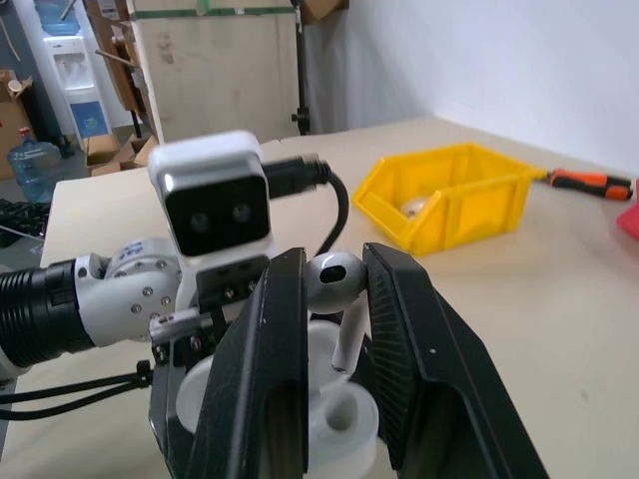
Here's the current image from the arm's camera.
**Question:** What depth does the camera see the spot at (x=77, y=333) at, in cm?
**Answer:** Looks like 22.2 centimetres.

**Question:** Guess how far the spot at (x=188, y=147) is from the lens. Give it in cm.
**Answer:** It's about 15.5 centimetres away.

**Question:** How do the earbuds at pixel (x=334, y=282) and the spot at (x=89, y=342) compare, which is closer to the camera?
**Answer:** It's the earbuds at pixel (x=334, y=282).

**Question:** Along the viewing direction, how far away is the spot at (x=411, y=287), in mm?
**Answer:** About 73 millimetres.

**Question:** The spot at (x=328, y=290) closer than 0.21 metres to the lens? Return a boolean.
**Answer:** True

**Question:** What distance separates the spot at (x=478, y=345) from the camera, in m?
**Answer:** Looks like 0.065 metres.

